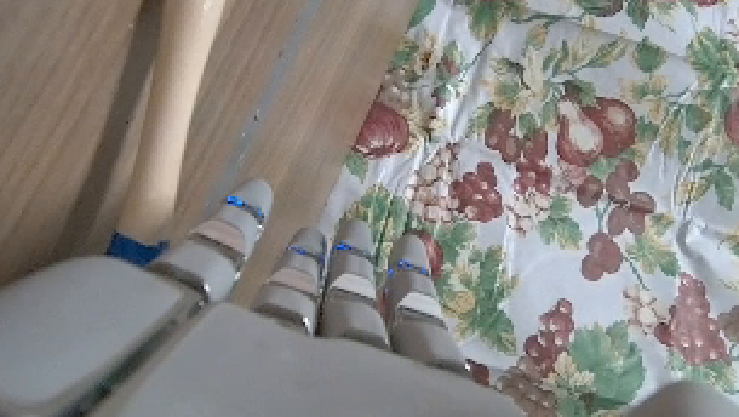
**Could you check if the wooden stick at <182, 23> is closer to the camera than 10 cm?**
no

**Verify: the spot at <296, 47> has smaller depth from the camera than the spot at <313, 178>.**
yes

**Can you tell how far the spot at <493, 246> is from the camera (cm)?**
about 53.5 cm

**How far off is the spot at <226, 49> from whoever took this picture (cm)?**
about 23.2 cm

